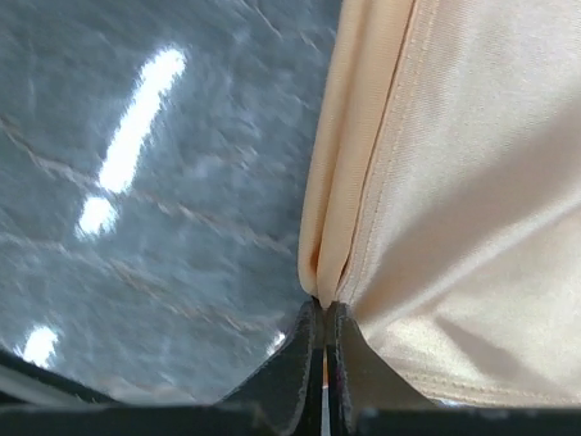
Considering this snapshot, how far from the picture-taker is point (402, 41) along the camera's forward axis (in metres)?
0.133

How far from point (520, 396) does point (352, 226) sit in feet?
0.286

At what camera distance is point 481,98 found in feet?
0.443

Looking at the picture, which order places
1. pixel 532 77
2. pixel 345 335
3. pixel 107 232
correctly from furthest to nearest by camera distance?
pixel 107 232
pixel 532 77
pixel 345 335

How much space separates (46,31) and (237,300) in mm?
90

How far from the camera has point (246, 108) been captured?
14.2 cm

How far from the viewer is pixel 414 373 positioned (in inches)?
6.34

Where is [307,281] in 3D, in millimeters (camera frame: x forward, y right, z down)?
(151, 5, 19)

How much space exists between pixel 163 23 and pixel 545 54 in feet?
0.333

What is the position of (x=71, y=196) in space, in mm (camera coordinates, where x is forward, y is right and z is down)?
(150, -63, -6)

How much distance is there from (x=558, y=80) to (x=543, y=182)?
0.093 ft

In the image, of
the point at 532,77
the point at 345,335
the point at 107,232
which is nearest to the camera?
the point at 345,335

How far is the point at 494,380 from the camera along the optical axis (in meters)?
0.161

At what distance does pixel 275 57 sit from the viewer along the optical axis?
137mm

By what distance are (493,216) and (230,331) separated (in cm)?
8.9

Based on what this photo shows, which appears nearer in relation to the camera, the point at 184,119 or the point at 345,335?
the point at 345,335

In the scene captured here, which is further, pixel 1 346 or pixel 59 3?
pixel 1 346

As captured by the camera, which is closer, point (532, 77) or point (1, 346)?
point (532, 77)

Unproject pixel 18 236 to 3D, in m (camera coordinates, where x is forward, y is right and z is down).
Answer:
(0.154, -0.080, 0.006)

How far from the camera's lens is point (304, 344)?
4.22 inches

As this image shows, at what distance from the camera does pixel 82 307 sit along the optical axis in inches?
6.31

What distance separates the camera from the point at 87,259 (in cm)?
15.6

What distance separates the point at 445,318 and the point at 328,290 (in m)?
0.040
